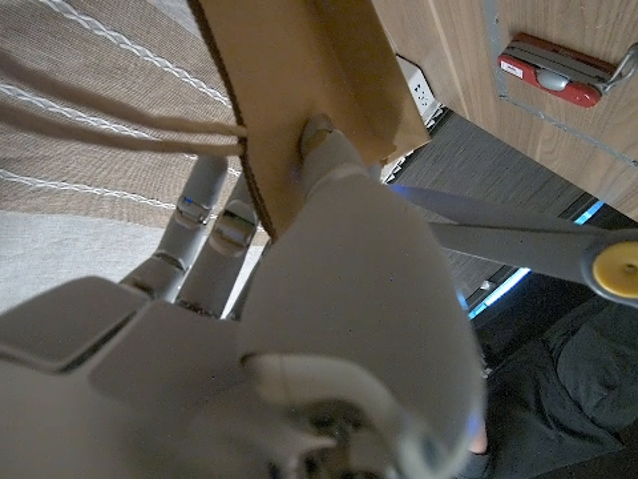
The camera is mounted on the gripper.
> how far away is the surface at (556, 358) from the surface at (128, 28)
67.5 in
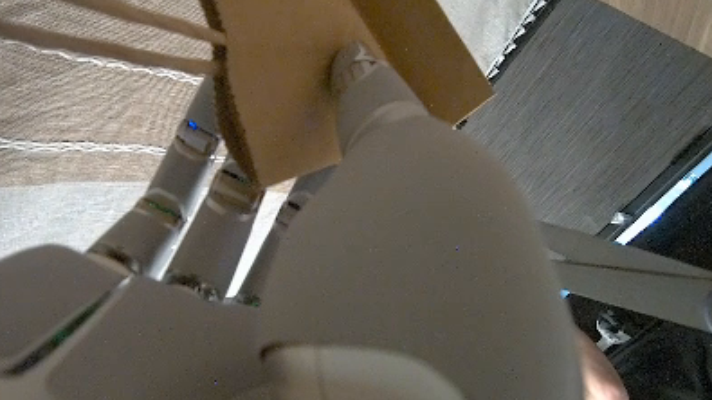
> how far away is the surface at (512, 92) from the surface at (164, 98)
76.9 in
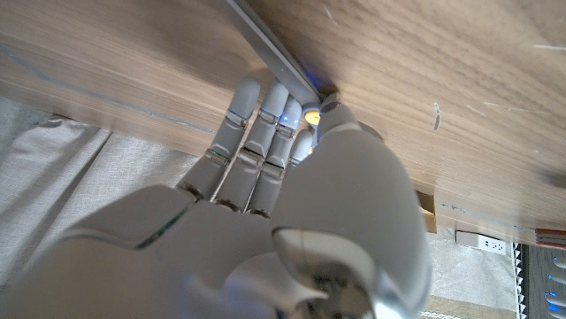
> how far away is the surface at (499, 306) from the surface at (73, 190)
55.0 in
